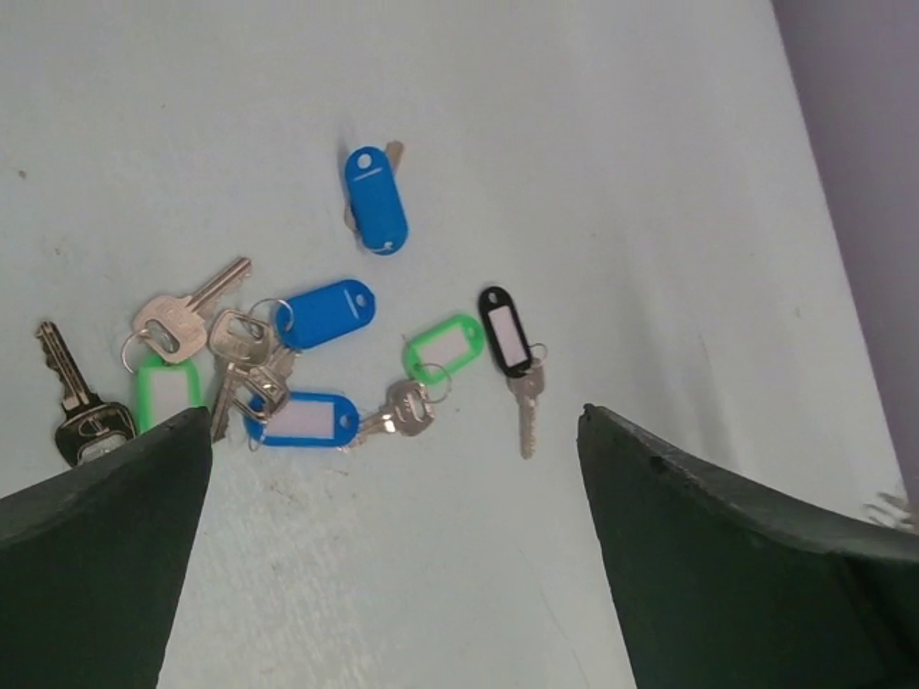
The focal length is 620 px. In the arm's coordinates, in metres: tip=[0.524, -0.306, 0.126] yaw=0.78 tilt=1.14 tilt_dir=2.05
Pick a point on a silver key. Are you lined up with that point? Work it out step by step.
Silver key: at (175, 316)
Where the gripper would land, going straight down: (247, 437)
Offset right in the image ≈ -0.030 m
Offset up in the image ≈ 0.044 m
Image right, in the arm's axes = (cos(yaw), sin(yaw)) = (cos(0.78), sin(0.78)) = (0.711, 0.703)
Image up, in the arm's axes = (-sin(yaw), cos(yaw)) = (-0.703, 0.711)
Move = offset right * image right + offset up * image up = -0.030 * (0.711, 0.703) + 0.044 * (-0.703, 0.711) = (-0.052, 0.010) m
Target = tip + move = (0.524, -0.306) + (-0.052, 0.010) = (0.472, -0.296) m
Distance to move = sqrt((-0.052)^2 + 0.010^2) = 0.053 m
Lined up (within 0.02 m)? 0.053 >= 0.02, so no
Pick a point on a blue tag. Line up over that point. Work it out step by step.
Blue tag: at (332, 309)
Where the gripper would land, going straight down: (247, 437)
Offset right in the image ≈ 0.032 m
Offset up in the image ≈ 0.054 m
Image right, in the arm's axes = (cos(yaw), sin(yaw)) = (cos(0.78), sin(0.78)) = (0.711, 0.703)
Image up, in the arm's axes = (-sin(yaw), cos(yaw)) = (-0.703, 0.711)
Move = offset right * image right + offset up * image up = 0.032 * (0.711, 0.703) + 0.054 * (-0.703, 0.711) = (-0.015, 0.061) m
Target = tip + move = (0.524, -0.306) + (-0.015, 0.061) = (0.509, -0.245) m
Distance to move = sqrt((-0.015)^2 + 0.061^2) = 0.063 m
Already lined up (within 0.02 m)? 0.063 >= 0.02, so no
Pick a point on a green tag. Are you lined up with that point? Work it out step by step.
Green tag: at (450, 345)
Where the gripper would land, going straight down: (247, 437)
Offset right in the image ≈ 0.097 m
Offset up in the image ≈ 0.045 m
Image right, in the arm's axes = (cos(yaw), sin(yaw)) = (cos(0.78), sin(0.78)) = (0.711, 0.703)
Image up, in the arm's axes = (-sin(yaw), cos(yaw)) = (-0.703, 0.711)
Move = offset right * image right + offset up * image up = 0.097 * (0.711, 0.703) + 0.045 * (-0.703, 0.711) = (0.037, 0.100) m
Target = tip + move = (0.524, -0.306) + (0.037, 0.100) = (0.561, -0.206) m
Distance to move = sqrt(0.037^2 + 0.100^2) = 0.107 m
Lined up (within 0.02 m)? 0.107 >= 0.02, so no
